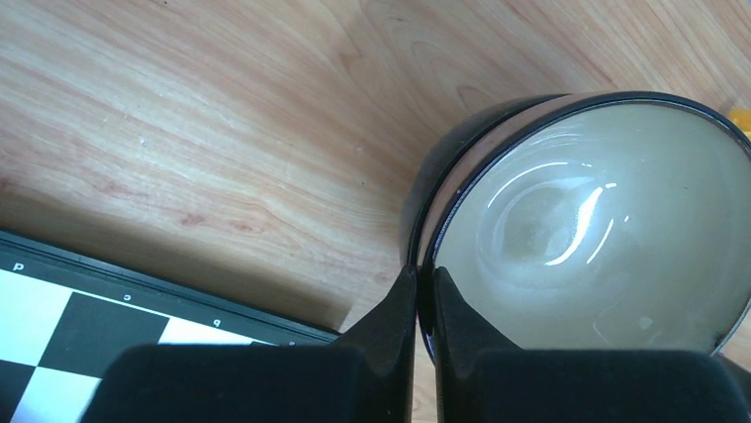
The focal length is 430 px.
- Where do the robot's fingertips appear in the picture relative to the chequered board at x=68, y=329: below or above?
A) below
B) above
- B)
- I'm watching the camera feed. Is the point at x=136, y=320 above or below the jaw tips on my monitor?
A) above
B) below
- B)
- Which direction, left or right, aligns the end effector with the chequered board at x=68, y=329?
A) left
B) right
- A)
